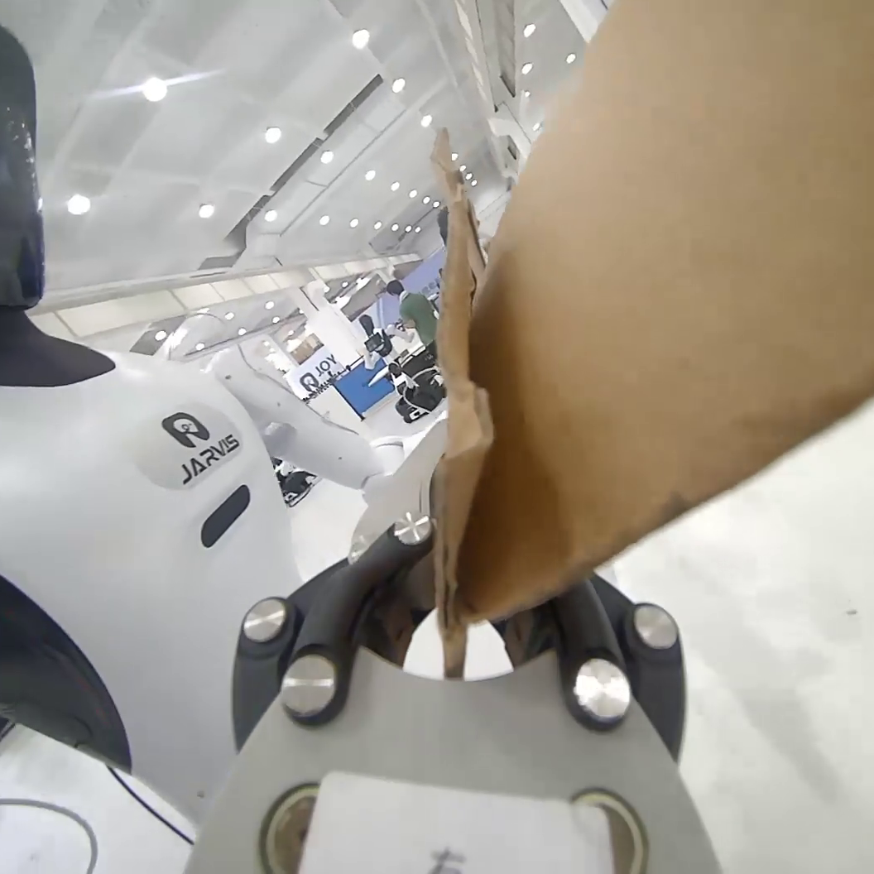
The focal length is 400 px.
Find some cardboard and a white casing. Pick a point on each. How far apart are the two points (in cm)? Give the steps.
Cardboard: at (731, 241), depth ≈ 4.3 cm
White casing: at (61, 490), depth ≈ 22.3 cm
Offset in the image plane ≈ 27.6 cm
Depth offset = 22.3 - 4.3 = 18.0 cm
Total distance = √(offset in the image plane² + depth offset²) = √(27.6² + 18.0²) = 33.0 cm
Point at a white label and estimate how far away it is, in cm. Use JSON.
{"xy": [377, 827], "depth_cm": 4.4}
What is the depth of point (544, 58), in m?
5.200
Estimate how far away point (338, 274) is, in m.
6.238
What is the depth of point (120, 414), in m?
0.271
